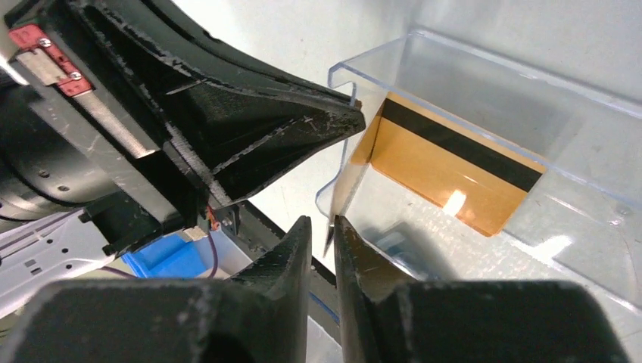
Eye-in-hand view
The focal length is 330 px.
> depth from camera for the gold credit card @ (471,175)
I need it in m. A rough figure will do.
Approximately 0.17 meters.
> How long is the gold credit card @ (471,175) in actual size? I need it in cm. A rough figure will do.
Roughly 9 centimeters at its longest.
